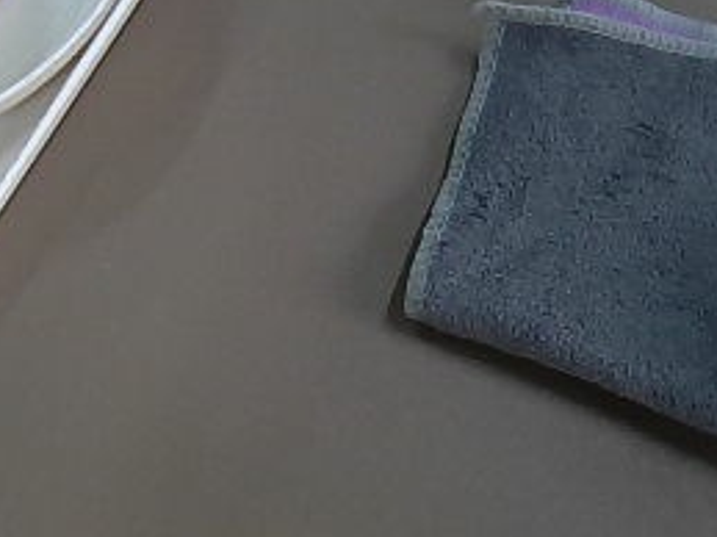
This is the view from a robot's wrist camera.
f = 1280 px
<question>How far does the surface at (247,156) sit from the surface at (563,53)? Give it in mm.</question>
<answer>104 millimetres</answer>
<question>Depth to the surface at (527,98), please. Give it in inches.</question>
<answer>16.1 inches</answer>
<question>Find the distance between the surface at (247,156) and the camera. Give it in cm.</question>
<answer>41.1 centimetres</answer>
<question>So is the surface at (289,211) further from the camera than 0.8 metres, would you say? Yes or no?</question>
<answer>no</answer>
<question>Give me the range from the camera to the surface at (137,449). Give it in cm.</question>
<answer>37.1 centimetres</answer>
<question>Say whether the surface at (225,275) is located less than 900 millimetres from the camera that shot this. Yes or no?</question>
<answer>yes</answer>
